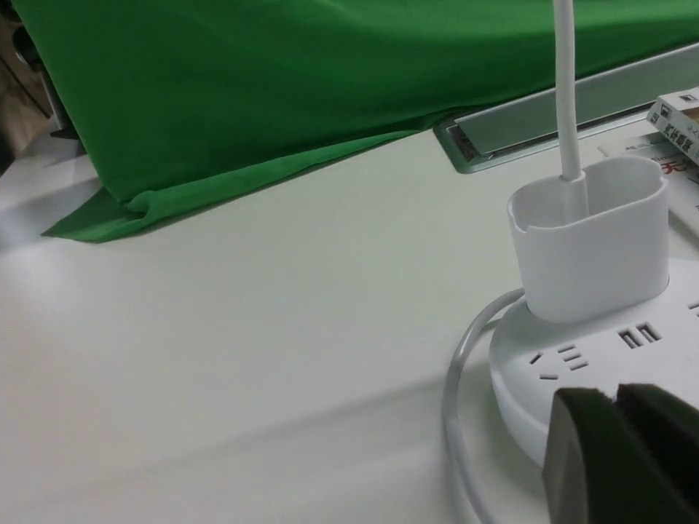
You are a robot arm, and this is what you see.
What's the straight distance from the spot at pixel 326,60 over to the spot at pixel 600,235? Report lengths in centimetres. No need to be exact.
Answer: 37 cm.
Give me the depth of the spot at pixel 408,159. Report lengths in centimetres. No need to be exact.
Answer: 57 cm.
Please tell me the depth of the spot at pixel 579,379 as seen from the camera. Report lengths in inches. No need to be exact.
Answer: 11 in.
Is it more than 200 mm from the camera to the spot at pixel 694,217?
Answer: Yep.
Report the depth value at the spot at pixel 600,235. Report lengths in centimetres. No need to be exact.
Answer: 29 cm.
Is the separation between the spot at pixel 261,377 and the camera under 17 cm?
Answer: Nope.
